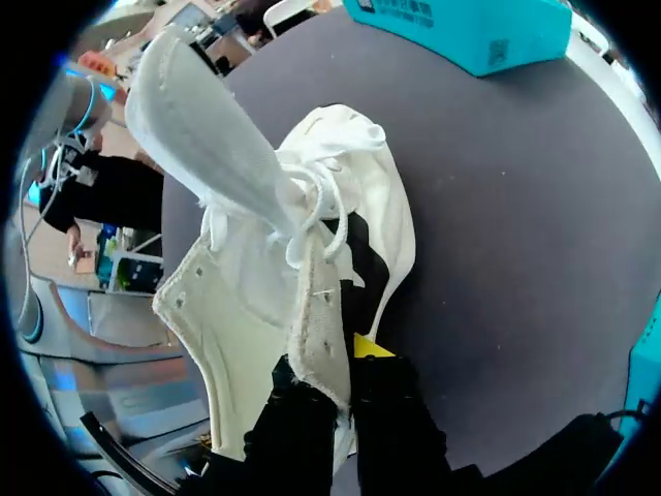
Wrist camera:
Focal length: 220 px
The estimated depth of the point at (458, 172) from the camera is 172 millimetres.
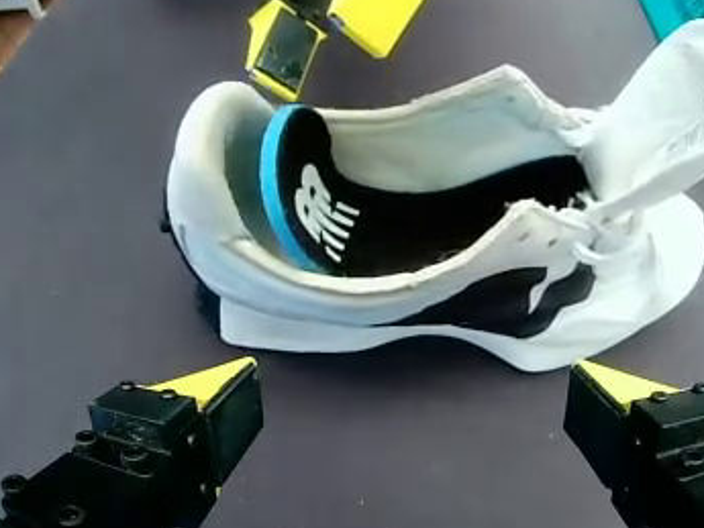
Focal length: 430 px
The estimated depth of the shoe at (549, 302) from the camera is 167 millimetres.
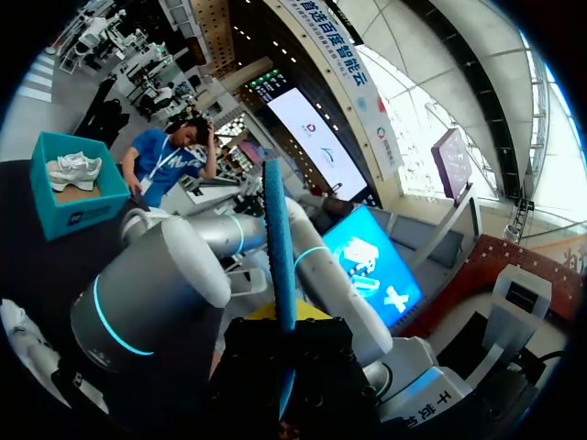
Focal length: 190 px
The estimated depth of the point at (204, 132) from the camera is 1120 millimetres.
